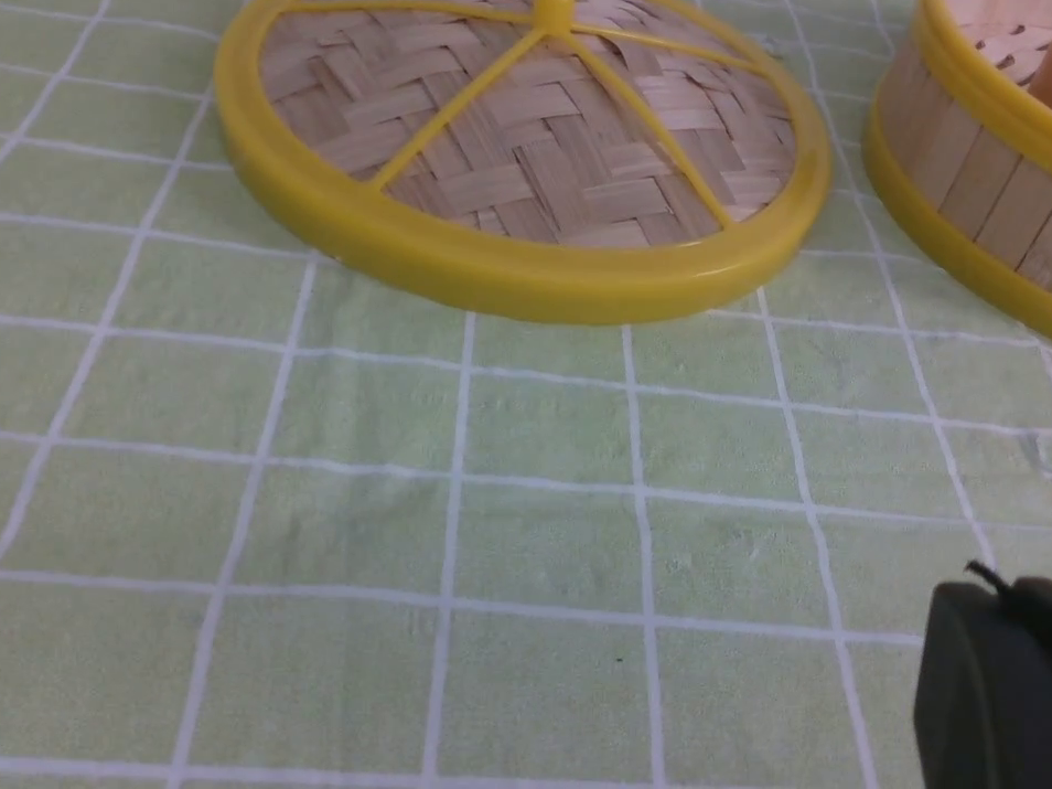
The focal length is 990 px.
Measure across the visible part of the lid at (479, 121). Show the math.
True span: about 18.1 cm
Edge pixels: (283, 121), (790, 121)
Span in the image = 790 - 283 = 507 px
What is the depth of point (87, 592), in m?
0.206
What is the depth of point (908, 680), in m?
0.235
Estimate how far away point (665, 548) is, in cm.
24.5
